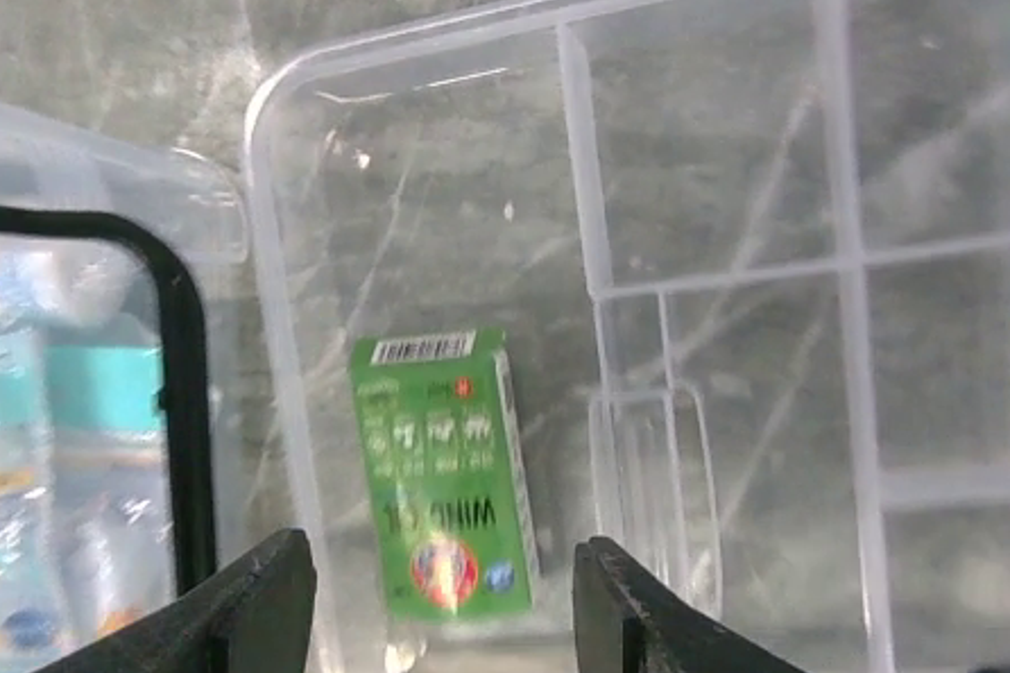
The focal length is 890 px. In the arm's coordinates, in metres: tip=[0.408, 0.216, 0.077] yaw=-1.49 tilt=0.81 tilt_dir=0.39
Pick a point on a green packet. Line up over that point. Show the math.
Green packet: at (431, 393)
Spot straight below the gripper: (522, 498)
Gap right in the image ≈ -0.018 m
Gap up in the image ≈ 0.023 m
Image right, in the arm's axes = (cos(yaw), sin(yaw)) = (cos(-1.49), sin(-1.49)) = (0.081, -0.997)
Image up, in the arm's axes = (-sin(yaw), cos(yaw)) = (0.997, 0.081)
Move = gap right · image right + gap up · image up = -0.018 · (0.081, -0.997) + 0.023 · (0.997, 0.081) = (0.021, 0.020) m
Target = tip + move = (0.408, 0.216) + (0.021, 0.020) = (0.429, 0.236) m
Length of the move = √(0.021² + 0.020²) = 0.029 m
Lined up before moving (within 0.02 m)? 0.029 ≥ 0.02, so no
